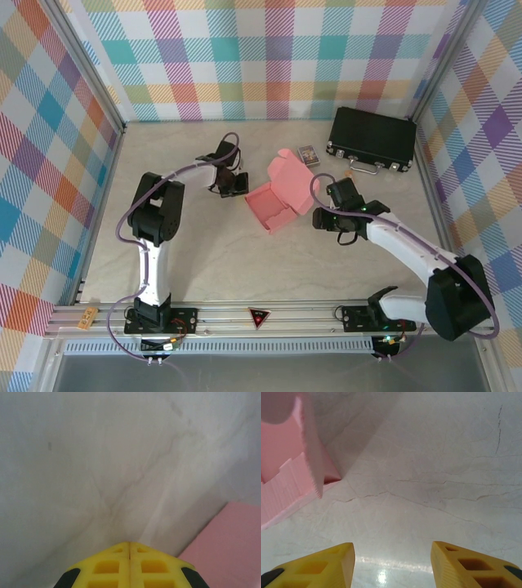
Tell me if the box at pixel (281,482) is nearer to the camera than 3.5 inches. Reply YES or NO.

NO

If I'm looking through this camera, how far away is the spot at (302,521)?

around 8.0 inches

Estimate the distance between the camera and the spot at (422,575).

around 6.6 inches

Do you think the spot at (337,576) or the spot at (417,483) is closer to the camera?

the spot at (337,576)

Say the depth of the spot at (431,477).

around 6.5 inches

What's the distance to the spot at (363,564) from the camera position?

around 7.3 inches

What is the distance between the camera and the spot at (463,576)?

around 2.2 inches

